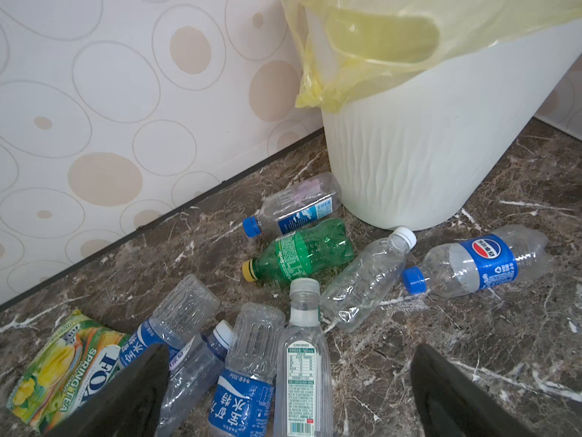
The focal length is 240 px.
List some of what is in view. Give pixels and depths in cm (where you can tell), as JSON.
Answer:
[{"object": "flat yellow-green snack packet", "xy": [64, 370], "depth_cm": 33.7}, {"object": "clear white-capped bottle", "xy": [303, 370]}, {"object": "bin", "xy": [415, 170], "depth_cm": 26.2}]

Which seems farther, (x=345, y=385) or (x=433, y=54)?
(x=345, y=385)

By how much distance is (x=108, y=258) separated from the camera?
0.460 metres

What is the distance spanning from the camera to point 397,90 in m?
0.194

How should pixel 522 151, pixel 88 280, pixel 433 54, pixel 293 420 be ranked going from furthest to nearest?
1. pixel 88 280
2. pixel 522 151
3. pixel 293 420
4. pixel 433 54

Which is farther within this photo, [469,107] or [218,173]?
[218,173]

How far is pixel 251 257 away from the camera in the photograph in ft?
1.319

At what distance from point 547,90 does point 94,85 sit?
50.6cm

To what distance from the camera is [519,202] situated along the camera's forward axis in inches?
14.33

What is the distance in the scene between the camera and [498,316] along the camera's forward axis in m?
0.296

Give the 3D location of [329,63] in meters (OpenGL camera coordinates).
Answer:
(0.034, 0.126, -0.214)

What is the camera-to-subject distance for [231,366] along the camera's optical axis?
0.271m

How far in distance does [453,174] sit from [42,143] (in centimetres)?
54.4

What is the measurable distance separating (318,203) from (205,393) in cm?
27.7

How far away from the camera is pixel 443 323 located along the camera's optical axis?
0.303 metres

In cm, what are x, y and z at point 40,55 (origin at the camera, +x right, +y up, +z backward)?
(-30.2, 18.4, -29.4)

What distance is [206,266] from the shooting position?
16.18 inches

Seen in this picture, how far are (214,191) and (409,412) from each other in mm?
449
